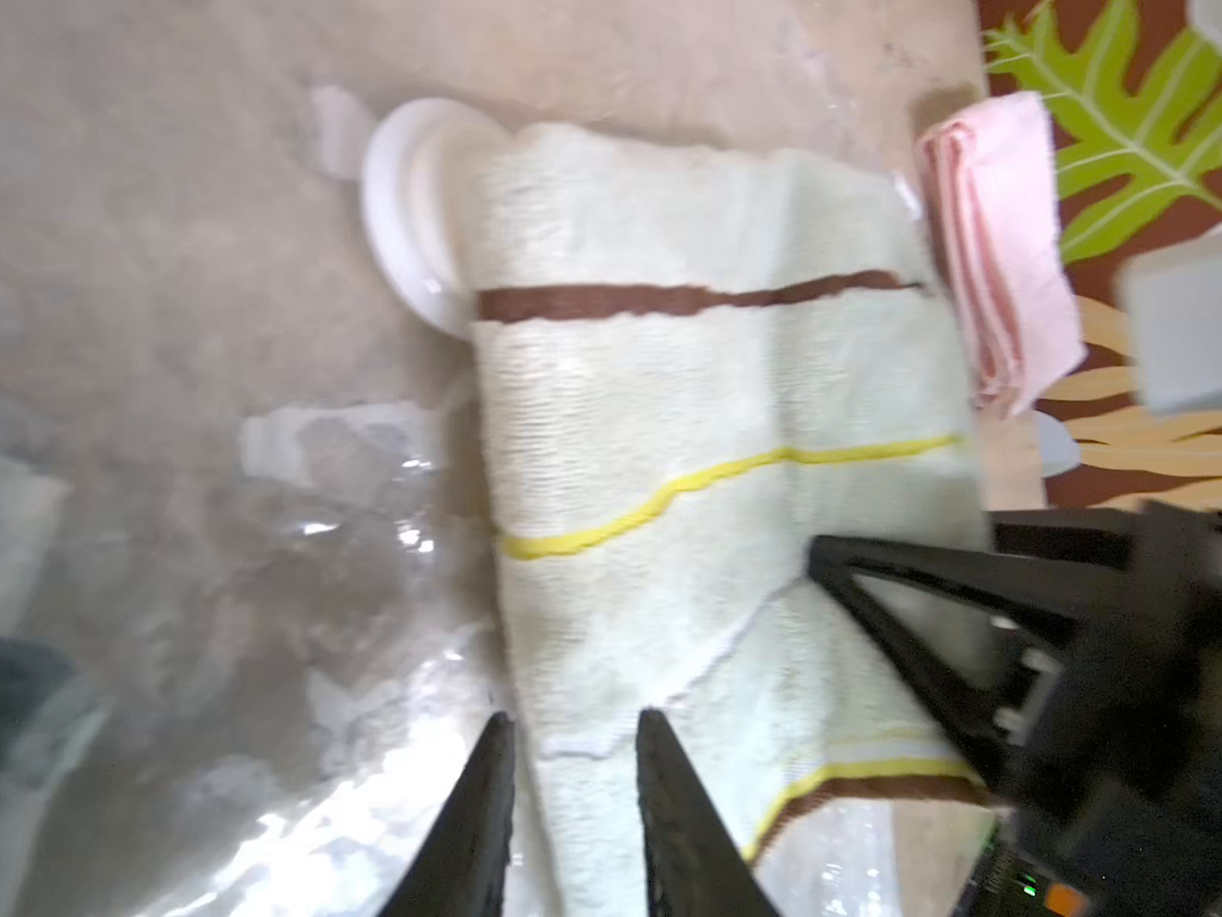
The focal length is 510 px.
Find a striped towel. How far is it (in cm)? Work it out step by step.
Location: (728, 396)
Edge pixels: (701, 149), (770, 839)
Apparent span = sqrt((770 - 701)**2 + (839 - 149)**2) = 693 px
Actual span ~ 19.5 cm
Distance = focal length * actual span / apparent span = 510 * 19.5 / 693 = 14.4 cm
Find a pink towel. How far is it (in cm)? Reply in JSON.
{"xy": [987, 154], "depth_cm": 32.5}
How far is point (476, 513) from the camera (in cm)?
13.7
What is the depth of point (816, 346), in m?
0.163
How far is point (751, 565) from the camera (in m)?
0.162
